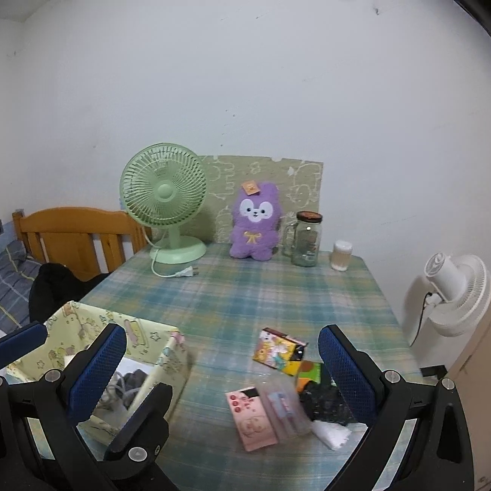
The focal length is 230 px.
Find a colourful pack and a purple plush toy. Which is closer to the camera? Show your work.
Colourful pack: at (278, 349), depth ≈ 31.3 cm
Purple plush toy: at (256, 227), depth ≈ 61.8 cm
Comparison: 31.3 < 61.8
Answer: colourful pack
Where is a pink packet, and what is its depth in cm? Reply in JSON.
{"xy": [252, 419], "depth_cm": 23.7}
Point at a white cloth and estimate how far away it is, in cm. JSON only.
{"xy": [331, 433], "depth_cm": 19.6}
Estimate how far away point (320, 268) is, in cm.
60.6
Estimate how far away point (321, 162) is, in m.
0.591
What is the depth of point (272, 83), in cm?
51.5
